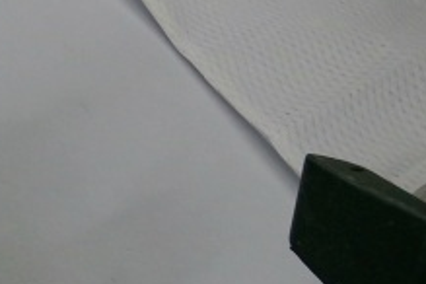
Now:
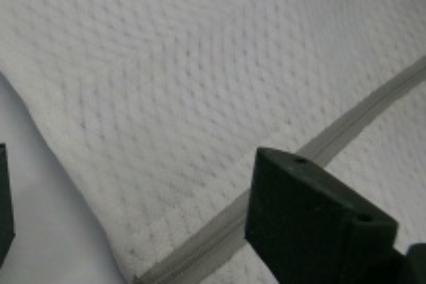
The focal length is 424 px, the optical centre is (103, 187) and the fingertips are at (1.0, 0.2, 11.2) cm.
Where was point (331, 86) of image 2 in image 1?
out of view
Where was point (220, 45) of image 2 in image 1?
[381, 96]
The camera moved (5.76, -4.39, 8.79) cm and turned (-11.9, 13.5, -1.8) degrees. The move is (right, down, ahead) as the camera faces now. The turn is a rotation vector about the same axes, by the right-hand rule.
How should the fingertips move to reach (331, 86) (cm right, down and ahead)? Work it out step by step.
In image 1: out of view, so can't triangulate
Estimated depth ≈ 19.5 cm
Right of the camera = (x − centre x) × depth ÷ focal length = (331 − 103) × 19.5 ÷ 424 = 10.5 cm
Down from the camera = (y − centre y) × depth ÷ focal length = (86 − 187) × 19.5 ÷ 424 = -4.6 cm
From the fingertips = (right, down, depth) − fingertips = (10.5, -4.6, 19.5) − (1.0, 0.2, 11.2) = (9.5, -4.8, 8.3) cm
Between the fingers? no
